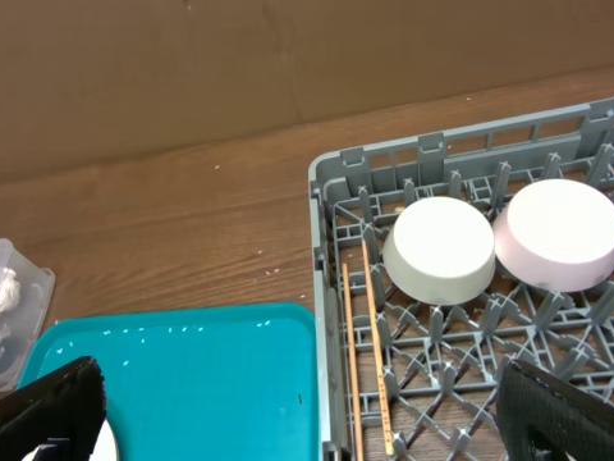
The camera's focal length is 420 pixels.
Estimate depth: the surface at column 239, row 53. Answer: roughly 607 millimetres
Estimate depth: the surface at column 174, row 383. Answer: roughly 503 millimetres
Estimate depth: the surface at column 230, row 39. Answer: roughly 588 millimetres
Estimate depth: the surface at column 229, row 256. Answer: roughly 595 millimetres
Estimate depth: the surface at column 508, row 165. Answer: roughly 481 millimetres
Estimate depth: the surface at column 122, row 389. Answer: roughly 514 millimetres
